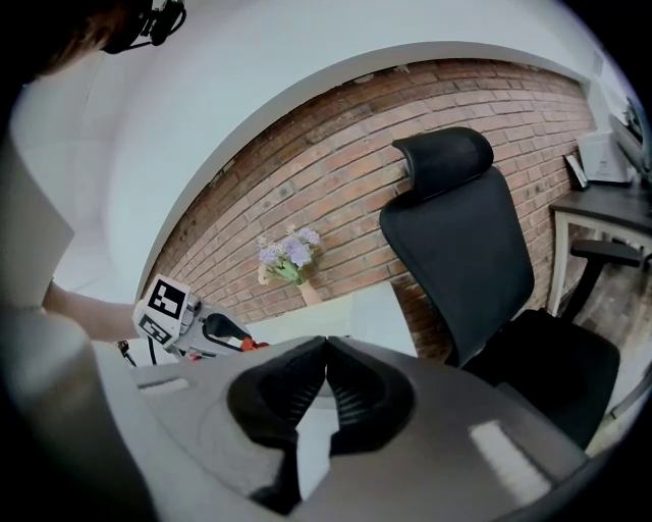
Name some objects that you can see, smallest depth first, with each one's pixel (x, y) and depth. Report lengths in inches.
1. purple flower bouquet: [285, 259]; 17.7 in
2. pink vase: [310, 295]; 21.7 in

